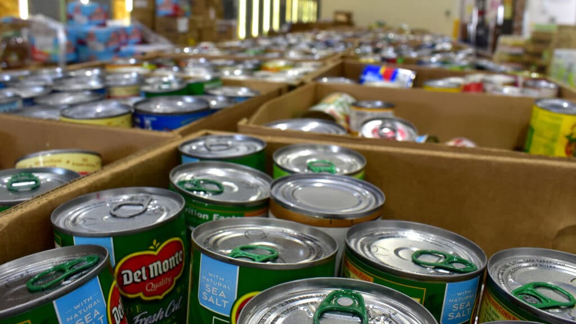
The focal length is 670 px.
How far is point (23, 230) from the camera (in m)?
0.357
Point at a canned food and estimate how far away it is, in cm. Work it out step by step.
Pixel: (419, 265)
Endpoints: (346, 236), (479, 289)
Size in pixels = sqrt((479 - 346)**2 + (289 - 236)**2) = 143 px
Actual size ~ 7.4 cm
Depth = focal length * actual size / size in pixels = 670 * 7.4 / 143 = 34.7 cm
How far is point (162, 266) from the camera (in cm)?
35.9
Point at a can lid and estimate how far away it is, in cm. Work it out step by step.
Pixel: (264, 243)
Endpoints: (192, 237), (337, 248)
Size in pixels = sqrt((337 - 192)**2 + (248 - 237)**2) = 145 px
Actual size ~ 7.8 cm
Depth = focal length * actual size / size in pixels = 670 * 7.8 / 145 = 36.0 cm
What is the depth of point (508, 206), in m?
0.497
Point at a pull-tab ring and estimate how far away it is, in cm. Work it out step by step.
Pixel: (65, 271)
Endpoints: (26, 287), (99, 256)
Size in pixels = sqrt((99 - 26)**2 + (287 - 256)**2) = 79 px
Actual size ~ 3.6 cm
Depth = focal length * actual size / size in pixels = 670 * 3.6 / 79 = 30.5 cm
